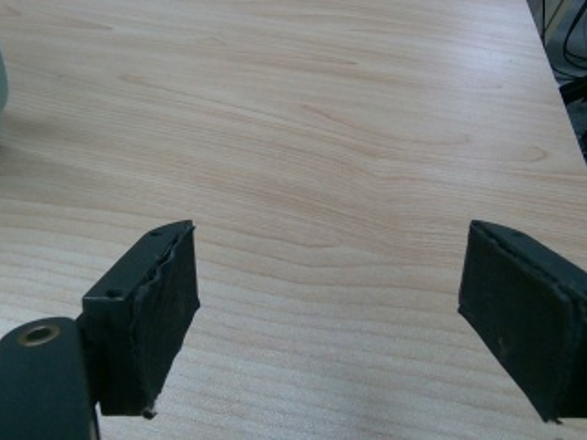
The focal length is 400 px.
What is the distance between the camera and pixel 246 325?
152 mm

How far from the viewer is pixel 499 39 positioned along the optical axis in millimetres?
303

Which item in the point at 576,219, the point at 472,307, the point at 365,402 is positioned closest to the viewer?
the point at 472,307

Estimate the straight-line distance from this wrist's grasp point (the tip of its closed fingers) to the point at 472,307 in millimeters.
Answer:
41

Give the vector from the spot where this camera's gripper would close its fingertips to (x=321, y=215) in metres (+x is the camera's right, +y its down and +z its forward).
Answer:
(0.004, -0.009, 0.074)

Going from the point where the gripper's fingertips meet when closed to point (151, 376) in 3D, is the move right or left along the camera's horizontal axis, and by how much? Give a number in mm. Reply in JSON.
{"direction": "left", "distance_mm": 35}

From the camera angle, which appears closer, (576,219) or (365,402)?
(365,402)

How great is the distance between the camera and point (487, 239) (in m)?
0.089

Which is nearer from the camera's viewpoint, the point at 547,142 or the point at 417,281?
the point at 417,281

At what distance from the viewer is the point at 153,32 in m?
0.284

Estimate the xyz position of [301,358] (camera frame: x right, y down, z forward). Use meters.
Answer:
(0.003, 0.050, 0.145)

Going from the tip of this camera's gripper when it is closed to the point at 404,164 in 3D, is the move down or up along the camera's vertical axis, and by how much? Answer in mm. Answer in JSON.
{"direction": "up", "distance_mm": 36}

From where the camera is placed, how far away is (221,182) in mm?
197

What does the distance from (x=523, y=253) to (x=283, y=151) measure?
14.9cm

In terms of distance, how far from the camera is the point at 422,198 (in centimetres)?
19.6

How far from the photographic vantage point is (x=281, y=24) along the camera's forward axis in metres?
0.299

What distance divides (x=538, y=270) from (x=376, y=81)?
20.9cm

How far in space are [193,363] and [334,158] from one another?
0.403 ft

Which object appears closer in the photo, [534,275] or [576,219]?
[534,275]

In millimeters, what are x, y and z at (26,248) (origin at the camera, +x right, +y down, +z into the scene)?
(-113, 12, 168)

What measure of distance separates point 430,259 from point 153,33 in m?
0.243

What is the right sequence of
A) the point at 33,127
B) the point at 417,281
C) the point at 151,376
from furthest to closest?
the point at 33,127 > the point at 417,281 > the point at 151,376

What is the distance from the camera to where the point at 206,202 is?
0.188 m

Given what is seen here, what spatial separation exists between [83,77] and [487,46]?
28.1 centimetres

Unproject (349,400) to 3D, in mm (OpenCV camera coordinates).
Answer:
(19, 62, 137)

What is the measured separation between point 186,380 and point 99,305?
8.5 centimetres

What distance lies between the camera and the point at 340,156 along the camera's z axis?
0.212 meters
